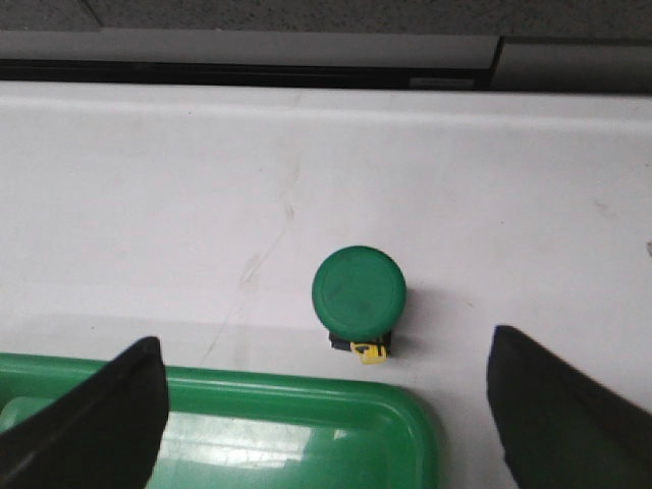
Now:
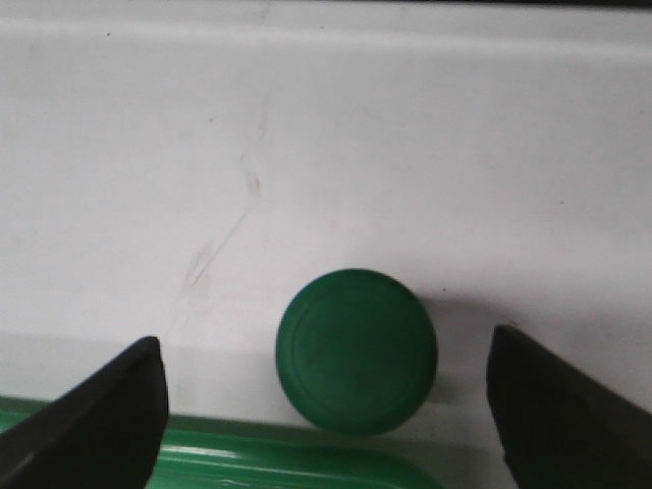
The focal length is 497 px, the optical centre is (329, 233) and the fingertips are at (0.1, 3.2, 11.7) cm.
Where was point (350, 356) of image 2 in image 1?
[355, 292]
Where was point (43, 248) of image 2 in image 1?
[140, 258]
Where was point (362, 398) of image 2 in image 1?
[363, 316]
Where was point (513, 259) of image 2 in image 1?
[469, 261]
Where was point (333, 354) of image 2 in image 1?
[345, 292]
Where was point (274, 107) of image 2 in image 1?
[304, 161]
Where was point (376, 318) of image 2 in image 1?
[370, 271]
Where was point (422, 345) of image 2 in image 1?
[397, 286]
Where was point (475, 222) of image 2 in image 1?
[442, 236]
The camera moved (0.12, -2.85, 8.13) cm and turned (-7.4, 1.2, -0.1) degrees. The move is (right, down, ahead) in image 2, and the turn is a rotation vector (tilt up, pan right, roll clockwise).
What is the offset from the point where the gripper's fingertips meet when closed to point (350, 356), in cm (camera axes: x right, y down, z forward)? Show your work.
In image 1: (355, 292)
Lens distortion: small
Without the rotation = (355, 292) rotated by (7.4, -1.2, 0.1) degrees = (344, 228)
Shift in y = 228 - 356 = -128 px
Pixels from centre = 228 - 233 = -5 px
Depth = (focal length * move down - pixels from centre * move ahead) / shift = (497 * (-2.85) - (-5) * 8.13) / (-128) = (-1416.45 - (-40.65)) / (-128) = -1375.8 / (-128) = 10.7 cm
Right of the camera = (x - centre x) * depth / focal length = (350 - 329) * 10.7 / 497 = 0.5 cm
Down from the camera = (y - centre y) * depth / focal length = (356 - 233) * 10.7 / 497 = 2.6 cm
Offset = (right, down, depth) - fingertips = (0.5, 2.6, 10.7) - (0.1, 3.2, 11.7) = (0.4, -0.6, -1.0) cm
Would closing now pinch that exact spot? yes
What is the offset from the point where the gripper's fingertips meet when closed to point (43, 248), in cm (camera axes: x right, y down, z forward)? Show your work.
In image 1: (140, 258)
Lens distortion: small
Without the rotation = (140, 258) rotated by (7.4, -1.2, 0.1) degrees = (128, 193)
Shift in x = 128 - 43 = 85 px
Pixels from centre = 128 - 329 = -201 px
Depth = (focal length * move right - pixels from centre * move ahead) / shift = (497 * 0.12 - (-201) * 8.13) / 85 = (59.64 - (-1634.13)) / 85 = 1693.77 / 85 = 19.9 cm
Right of the camera ≈ -11.3 cm
Down from the camera ≈ 0.6 cm
Offset = (right, down, depth) - fingertips = (-11.3, 0.6, 19.9) - (0.1, 3.2, 11.7) = (-11.4, -2.6, 8.2) cm
Would closing now pinch that exact spot? no
